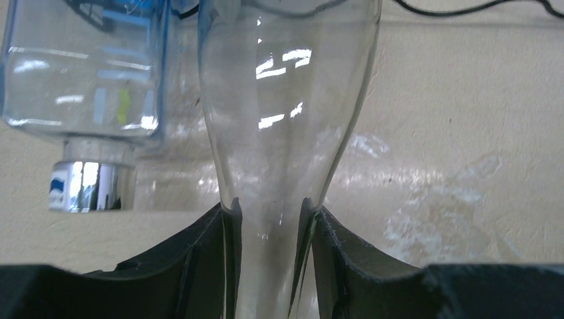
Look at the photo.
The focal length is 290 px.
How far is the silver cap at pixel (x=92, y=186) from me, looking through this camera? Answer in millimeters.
121 mm.
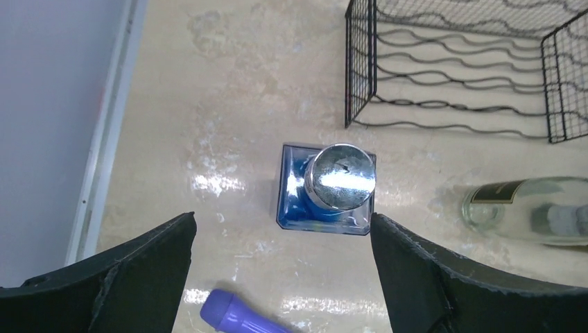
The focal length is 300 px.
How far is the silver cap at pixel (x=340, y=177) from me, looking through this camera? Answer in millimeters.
148 mm.
